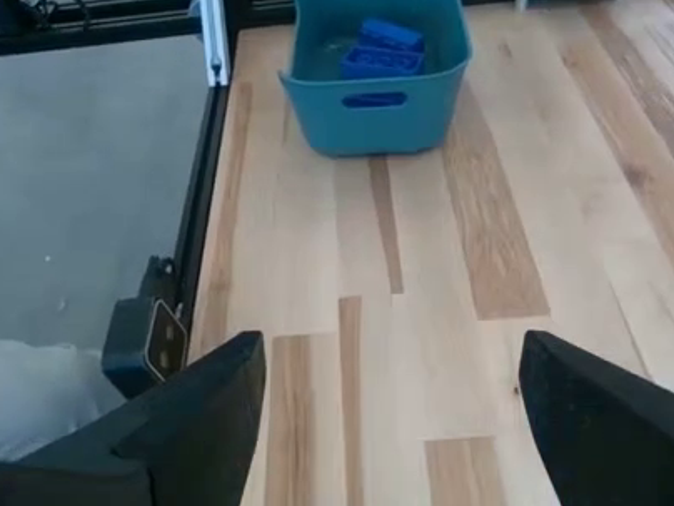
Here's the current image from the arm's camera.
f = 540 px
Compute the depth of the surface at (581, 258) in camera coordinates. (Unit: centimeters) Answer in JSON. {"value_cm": 36.0}
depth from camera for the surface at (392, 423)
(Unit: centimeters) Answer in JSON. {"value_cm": 29.9}
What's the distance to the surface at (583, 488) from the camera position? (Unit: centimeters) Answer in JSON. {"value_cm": 8.2}
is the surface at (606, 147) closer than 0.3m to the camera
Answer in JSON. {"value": false}
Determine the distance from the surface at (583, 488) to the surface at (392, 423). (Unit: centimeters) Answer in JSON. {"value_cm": 22.5}
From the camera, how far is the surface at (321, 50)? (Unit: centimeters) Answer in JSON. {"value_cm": 52.6}
